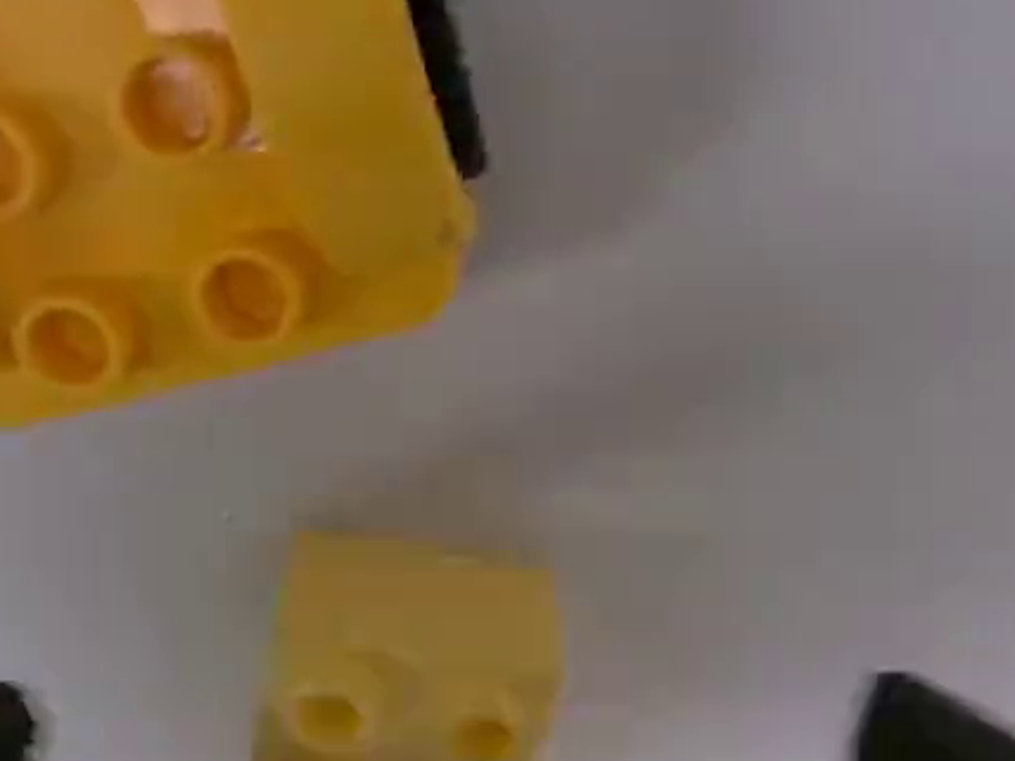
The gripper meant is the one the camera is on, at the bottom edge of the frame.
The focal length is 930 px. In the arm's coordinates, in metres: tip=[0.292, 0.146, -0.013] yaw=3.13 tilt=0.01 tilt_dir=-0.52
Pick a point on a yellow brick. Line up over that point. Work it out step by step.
Yellow brick: pixel (406, 698)
Going straight down, the gripper lands at: (451, 706)
Gap right in the image ≈ -0.005 m
Gap up in the image ≈ 0.000 m
Image right, in the arm's axes = (cos(yaw), sin(yaw)) = (cos(3.13), sin(3.13)) = (-1.000, 0.012)
Image up, in the arm's axes = (-sin(yaw), cos(yaw)) = (-0.012, -1.000)
Move = gap right × image right + gap up × image up = -0.005 × (-1.000, 0.012) + 0.000 × (-0.012, -1.000) = (0.005, 0.000) m
Goal = tip + move = (0.292, 0.146) + (0.005, 0.000) = (0.297, 0.146) m
Length of the move = √(0.005² + 0.000²) = 0.005 m
Lined up already (within 0.02 m)? 0.005 < 0.02, so yes
